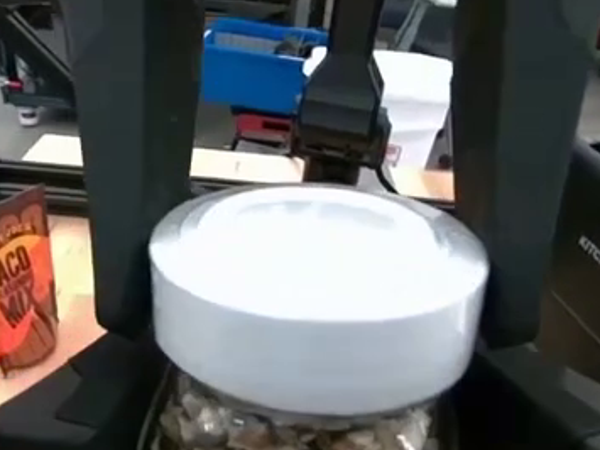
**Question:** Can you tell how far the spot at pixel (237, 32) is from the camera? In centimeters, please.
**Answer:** 205.3 cm

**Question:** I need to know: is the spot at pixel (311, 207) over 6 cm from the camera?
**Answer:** yep

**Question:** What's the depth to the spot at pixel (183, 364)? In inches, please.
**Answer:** 2.5 in

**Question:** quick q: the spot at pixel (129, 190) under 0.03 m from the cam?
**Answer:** nope

